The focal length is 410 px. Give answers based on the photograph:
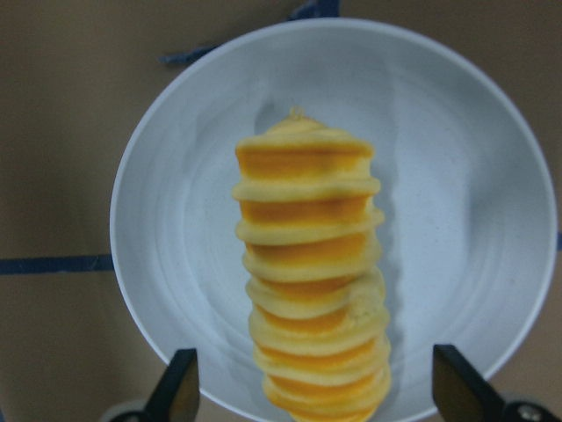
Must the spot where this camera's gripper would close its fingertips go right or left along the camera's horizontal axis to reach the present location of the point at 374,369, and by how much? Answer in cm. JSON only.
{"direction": "right", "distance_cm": 2.9}

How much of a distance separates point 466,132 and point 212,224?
0.132 meters

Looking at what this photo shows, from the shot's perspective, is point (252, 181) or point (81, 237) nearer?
point (252, 181)

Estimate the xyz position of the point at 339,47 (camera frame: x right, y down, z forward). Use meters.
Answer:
(0.024, -0.068, 0.169)

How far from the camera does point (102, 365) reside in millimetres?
256

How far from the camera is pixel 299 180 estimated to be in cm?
15.9

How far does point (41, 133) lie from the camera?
0.705ft

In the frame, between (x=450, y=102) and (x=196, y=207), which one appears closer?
(x=450, y=102)

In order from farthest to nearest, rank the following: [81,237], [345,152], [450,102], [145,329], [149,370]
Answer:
[149,370], [81,237], [145,329], [450,102], [345,152]

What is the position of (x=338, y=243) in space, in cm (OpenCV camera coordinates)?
(2.3, 1.2, 16.3)

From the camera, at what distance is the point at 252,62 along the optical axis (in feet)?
0.571

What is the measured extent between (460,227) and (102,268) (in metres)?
0.197

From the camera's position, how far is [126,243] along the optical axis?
0.657 ft

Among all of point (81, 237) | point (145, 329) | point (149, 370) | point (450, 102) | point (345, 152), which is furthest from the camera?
point (149, 370)

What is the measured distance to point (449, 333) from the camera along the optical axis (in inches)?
8.49

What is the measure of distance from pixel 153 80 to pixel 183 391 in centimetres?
14.4

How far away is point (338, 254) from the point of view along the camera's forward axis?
16.4 centimetres

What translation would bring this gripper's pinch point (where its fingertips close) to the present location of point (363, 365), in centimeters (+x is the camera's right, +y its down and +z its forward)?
(2.4, 0.9, 1.8)

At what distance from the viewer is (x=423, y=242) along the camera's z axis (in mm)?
204

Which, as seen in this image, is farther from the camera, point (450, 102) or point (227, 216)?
point (227, 216)

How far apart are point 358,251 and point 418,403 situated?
0.354 ft

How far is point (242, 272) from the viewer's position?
0.733ft

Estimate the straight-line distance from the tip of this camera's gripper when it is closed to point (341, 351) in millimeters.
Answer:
18

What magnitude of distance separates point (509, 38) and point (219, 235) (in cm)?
16.3

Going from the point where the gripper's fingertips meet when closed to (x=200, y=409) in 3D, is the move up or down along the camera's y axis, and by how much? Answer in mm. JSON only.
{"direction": "down", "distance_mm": 66}

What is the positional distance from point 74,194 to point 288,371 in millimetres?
149

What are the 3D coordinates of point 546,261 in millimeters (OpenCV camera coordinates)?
(112, 21, 172)
